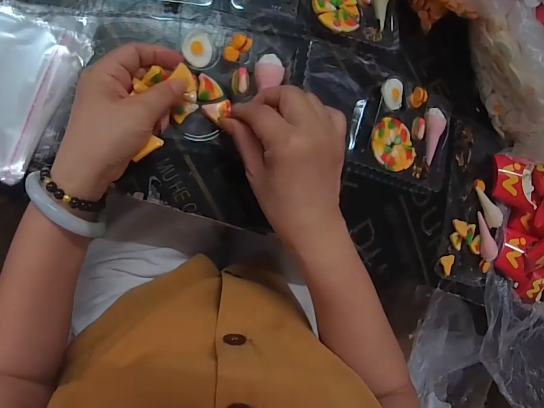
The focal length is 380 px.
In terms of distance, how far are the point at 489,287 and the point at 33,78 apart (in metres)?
0.614

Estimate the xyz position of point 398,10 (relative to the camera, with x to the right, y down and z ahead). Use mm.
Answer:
(171, -239, 406)

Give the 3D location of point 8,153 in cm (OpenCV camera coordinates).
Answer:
(-22.2, -5.0, 26.3)

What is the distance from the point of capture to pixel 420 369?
2.371 feet

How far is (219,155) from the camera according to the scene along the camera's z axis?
0.344 meters

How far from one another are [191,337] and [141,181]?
0.146m

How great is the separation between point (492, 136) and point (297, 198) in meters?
0.396

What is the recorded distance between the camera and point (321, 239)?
0.932 ft

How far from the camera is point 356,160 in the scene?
1.284 feet

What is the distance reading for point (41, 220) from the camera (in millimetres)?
222

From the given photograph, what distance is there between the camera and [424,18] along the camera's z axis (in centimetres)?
41.3

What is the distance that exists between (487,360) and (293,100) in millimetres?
527

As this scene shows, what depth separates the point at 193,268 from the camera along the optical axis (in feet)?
1.306

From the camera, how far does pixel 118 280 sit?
0.396 meters

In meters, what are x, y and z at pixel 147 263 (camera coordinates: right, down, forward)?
(-0.140, 0.067, 0.404)

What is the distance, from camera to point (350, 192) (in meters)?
0.395
